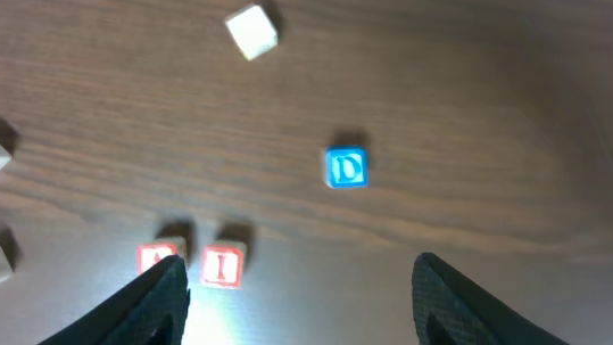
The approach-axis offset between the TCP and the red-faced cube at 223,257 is 15.7 centimeters.
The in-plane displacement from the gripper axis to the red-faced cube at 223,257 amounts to 5.7 centimeters left and 13.0 centimeters down.
